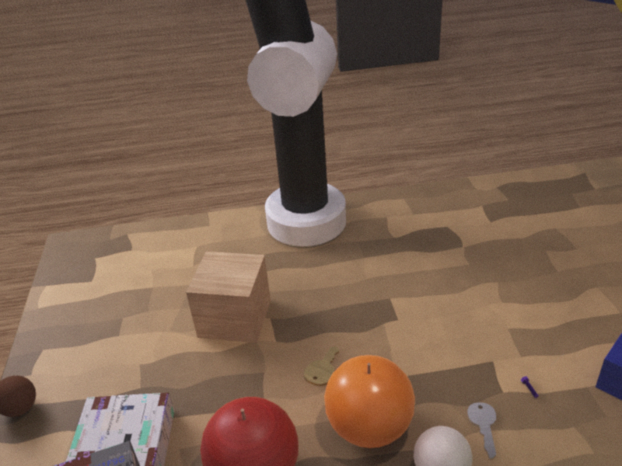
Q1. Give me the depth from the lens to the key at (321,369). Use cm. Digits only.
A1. 56.2

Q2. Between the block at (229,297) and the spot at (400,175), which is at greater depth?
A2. spot at (400,175)

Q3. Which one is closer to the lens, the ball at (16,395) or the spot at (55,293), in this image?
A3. ball at (16,395)

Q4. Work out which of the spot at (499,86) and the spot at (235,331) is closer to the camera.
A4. spot at (235,331)

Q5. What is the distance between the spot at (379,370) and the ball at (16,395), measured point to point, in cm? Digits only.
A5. 30.7

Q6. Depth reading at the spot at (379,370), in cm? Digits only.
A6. 47.7

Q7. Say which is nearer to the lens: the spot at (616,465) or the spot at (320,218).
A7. spot at (616,465)

